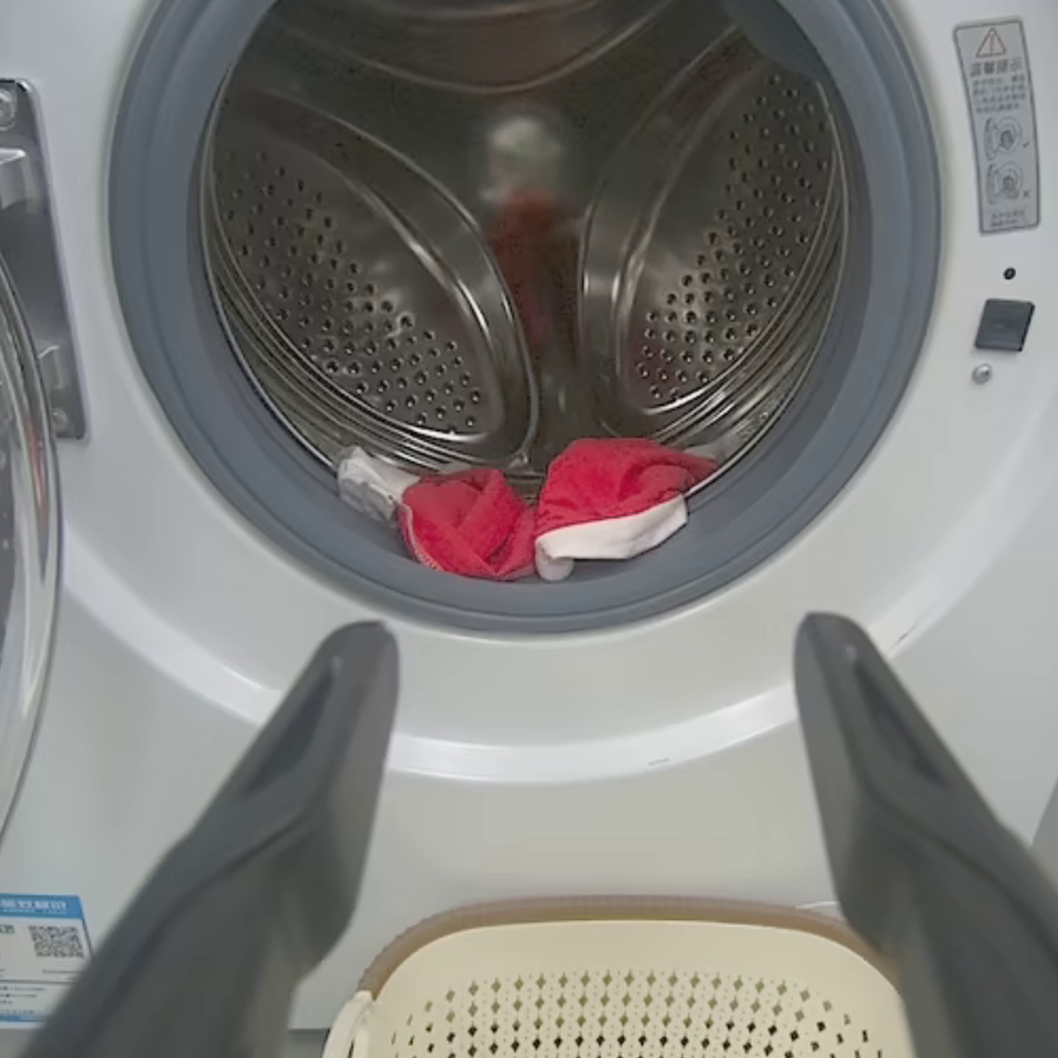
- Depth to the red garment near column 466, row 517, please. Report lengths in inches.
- 20.1 inches.
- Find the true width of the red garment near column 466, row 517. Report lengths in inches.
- 2.6 inches.
